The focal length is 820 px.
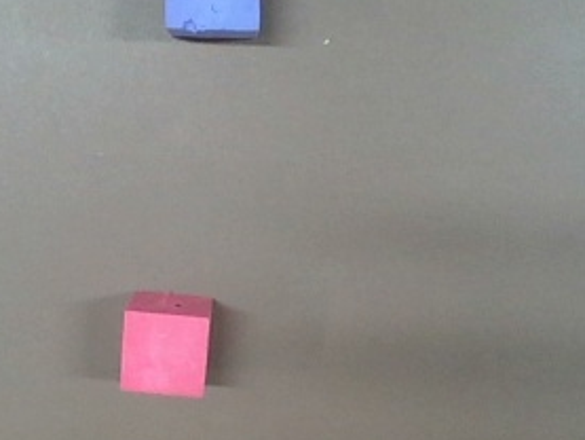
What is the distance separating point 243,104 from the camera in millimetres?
604

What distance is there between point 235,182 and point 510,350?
0.248 m

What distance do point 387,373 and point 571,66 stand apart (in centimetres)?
26.3

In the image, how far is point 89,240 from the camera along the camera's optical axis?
0.609 m

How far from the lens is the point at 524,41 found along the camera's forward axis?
2.007ft

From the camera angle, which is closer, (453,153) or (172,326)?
(172,326)

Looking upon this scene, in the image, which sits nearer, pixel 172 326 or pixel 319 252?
pixel 172 326

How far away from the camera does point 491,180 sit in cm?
62.4

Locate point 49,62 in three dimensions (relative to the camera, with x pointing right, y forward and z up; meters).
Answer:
(-0.177, 0.590, 0.114)

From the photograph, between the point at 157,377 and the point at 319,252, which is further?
the point at 319,252

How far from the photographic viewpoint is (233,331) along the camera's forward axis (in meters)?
0.626

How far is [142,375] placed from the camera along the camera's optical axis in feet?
1.857

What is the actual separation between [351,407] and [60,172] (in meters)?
0.287

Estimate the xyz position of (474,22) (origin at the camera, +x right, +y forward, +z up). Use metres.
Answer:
(0.129, 0.607, 0.140)

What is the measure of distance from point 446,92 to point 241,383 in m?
0.267

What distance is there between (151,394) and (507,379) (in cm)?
27.9

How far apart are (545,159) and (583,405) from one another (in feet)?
0.643

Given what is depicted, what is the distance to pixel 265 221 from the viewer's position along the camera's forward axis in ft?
2.021

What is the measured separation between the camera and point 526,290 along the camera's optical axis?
25.07 inches

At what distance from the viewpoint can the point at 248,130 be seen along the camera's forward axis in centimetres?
60.6

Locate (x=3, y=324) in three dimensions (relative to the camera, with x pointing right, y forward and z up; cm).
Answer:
(-22.3, 61.2, -8.1)
